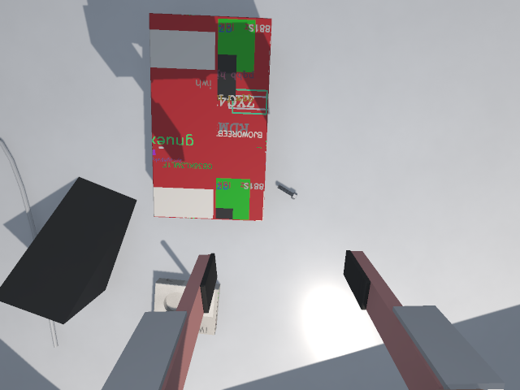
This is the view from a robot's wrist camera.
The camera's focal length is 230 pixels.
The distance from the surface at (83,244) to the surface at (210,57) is 8 inches.
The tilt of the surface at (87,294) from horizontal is 90 deg.
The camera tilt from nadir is 8 deg.
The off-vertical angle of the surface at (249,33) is 90 deg.
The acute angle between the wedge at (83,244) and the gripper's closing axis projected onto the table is 66 deg.
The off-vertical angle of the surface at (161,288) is 90 deg.
